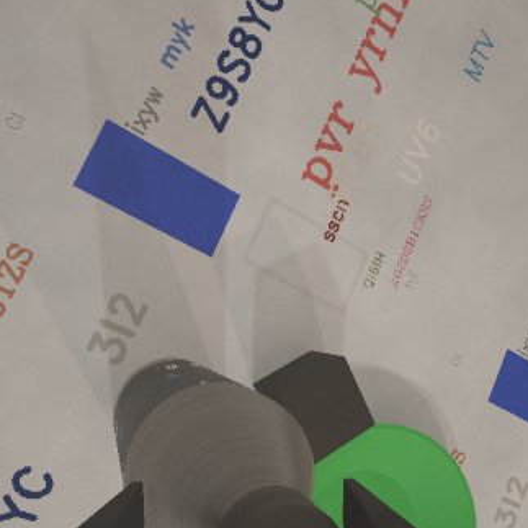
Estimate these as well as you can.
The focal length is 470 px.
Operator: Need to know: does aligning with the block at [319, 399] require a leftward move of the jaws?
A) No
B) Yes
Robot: A
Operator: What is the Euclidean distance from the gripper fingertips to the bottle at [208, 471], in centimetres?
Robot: 1.4 cm
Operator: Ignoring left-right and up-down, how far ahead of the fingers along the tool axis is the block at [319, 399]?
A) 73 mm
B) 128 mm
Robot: B
